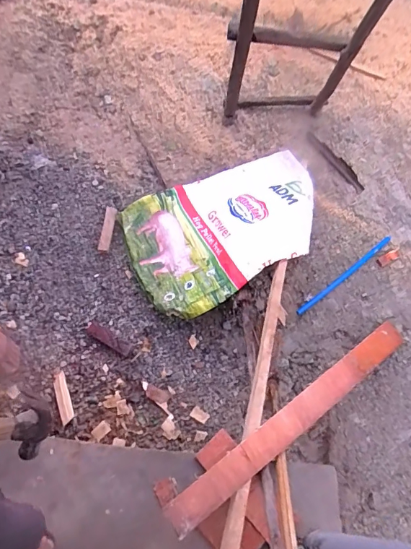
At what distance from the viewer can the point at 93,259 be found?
1.786 m

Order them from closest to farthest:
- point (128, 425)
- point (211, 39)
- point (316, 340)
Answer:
point (128, 425)
point (316, 340)
point (211, 39)

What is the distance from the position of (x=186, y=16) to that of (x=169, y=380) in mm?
1911

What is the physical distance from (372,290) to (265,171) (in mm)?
716

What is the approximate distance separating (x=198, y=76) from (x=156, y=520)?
2036 millimetres

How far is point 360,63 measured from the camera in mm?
2307

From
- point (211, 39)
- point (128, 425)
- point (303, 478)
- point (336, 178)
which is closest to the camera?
point (303, 478)

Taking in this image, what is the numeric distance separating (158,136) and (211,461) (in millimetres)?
1563

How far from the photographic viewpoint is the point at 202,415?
5.219ft

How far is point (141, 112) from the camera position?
2.123 m

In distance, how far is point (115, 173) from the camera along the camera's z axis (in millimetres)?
1957

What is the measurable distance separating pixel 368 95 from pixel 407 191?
0.620m

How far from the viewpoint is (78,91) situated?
7.086 feet

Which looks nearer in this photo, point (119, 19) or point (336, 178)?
point (336, 178)

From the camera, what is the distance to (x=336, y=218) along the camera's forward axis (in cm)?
192.4

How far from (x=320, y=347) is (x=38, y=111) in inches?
67.56

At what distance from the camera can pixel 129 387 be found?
1594mm

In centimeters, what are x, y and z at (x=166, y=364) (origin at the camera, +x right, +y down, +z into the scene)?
(-15.5, 35.5, 164.5)

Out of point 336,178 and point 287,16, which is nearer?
point 336,178

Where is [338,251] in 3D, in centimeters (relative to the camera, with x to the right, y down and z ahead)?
(60.2, -10.6, 188.1)

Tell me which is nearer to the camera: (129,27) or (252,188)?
(252,188)

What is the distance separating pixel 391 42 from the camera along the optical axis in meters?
2.363

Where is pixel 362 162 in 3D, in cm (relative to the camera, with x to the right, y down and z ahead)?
(76.8, -54.9, 203.6)
